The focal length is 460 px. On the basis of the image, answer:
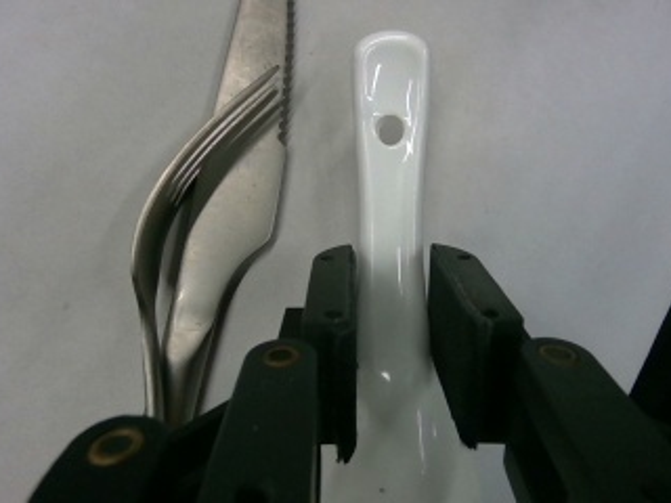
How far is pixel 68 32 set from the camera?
0.399 ft

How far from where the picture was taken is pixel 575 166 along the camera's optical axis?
0.427 ft

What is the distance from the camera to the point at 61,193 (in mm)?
119

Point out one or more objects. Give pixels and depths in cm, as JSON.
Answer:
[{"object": "white ceramic spoon", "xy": [391, 158], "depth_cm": 9.7}, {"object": "metal fork", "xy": [158, 223], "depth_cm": 10.8}, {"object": "serrated knife", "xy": [256, 210], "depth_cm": 11.9}]

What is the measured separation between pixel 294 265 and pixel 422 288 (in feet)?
0.127

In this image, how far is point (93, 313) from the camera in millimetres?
118

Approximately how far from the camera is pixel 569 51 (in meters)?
0.132

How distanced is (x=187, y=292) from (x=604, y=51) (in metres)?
0.139

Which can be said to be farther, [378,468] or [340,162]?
[340,162]

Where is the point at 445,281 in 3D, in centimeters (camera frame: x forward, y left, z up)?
(8.6, -2.1, -0.6)

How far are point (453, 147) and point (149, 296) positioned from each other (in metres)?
0.089

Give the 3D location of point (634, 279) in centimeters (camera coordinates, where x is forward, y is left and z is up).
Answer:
(13.0, -8.8, -0.8)

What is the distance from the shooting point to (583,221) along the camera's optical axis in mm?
129

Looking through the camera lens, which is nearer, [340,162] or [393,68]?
[393,68]

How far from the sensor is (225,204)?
0.117 meters

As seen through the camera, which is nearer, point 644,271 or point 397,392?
point 397,392

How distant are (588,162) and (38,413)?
0.535 ft

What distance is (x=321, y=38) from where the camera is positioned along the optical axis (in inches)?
4.99
